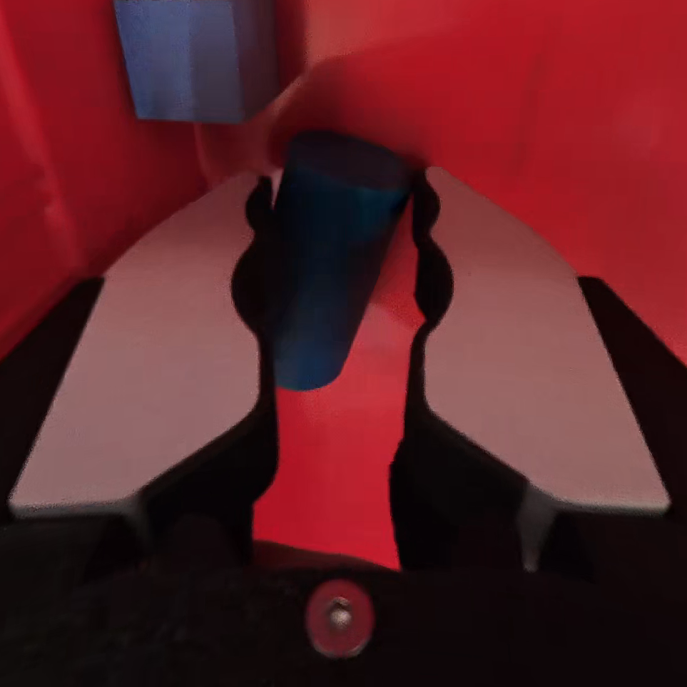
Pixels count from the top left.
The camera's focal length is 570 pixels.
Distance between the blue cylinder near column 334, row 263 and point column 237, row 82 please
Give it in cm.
Roughly 4.4 cm.
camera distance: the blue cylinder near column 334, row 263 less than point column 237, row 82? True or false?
False.
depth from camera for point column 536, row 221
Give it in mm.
Roughly 140 mm.
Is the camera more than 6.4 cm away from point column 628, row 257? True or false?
True.
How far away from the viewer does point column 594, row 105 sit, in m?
Roughly 0.119 m.
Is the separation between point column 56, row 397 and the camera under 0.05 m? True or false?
False.
